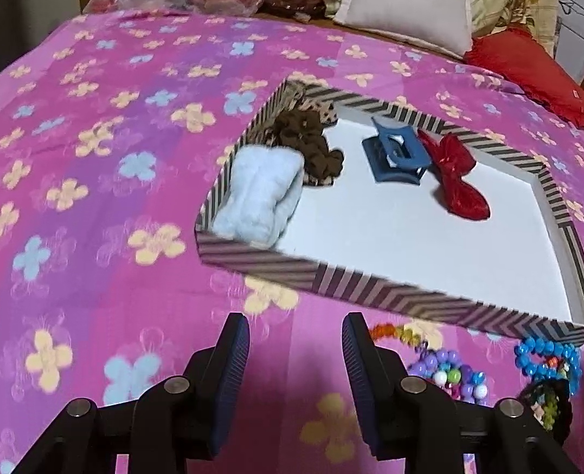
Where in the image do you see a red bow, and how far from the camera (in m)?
[457, 179], 0.281 m

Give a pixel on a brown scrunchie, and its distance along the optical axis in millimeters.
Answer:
(310, 144), 278 millimeters

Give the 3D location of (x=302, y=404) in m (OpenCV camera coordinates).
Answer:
(0.006, 0.095, 0.171)

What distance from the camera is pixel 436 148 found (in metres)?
0.30

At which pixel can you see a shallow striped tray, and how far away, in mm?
(384, 293), 193 mm

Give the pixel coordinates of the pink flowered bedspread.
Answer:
[53,176]

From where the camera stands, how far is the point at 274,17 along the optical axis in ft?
2.45

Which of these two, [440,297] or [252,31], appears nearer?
[440,297]

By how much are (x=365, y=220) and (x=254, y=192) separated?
9.8cm

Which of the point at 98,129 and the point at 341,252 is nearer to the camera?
the point at 341,252

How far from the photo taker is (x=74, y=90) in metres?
0.36

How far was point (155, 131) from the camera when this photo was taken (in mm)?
308

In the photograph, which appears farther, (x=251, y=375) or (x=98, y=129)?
(x=98, y=129)

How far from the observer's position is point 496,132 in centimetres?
41.4

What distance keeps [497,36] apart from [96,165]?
40.29 inches

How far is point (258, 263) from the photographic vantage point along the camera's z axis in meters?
0.20

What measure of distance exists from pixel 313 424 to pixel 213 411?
0.12 m

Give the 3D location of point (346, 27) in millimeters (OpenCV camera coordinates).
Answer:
(144, -559, 757)

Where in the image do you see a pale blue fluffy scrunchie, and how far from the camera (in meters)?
[259,201], 0.211 meters

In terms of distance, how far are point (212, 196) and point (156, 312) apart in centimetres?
8.2

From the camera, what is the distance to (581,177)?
0.39 metres

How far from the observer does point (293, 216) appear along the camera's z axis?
25.5 cm
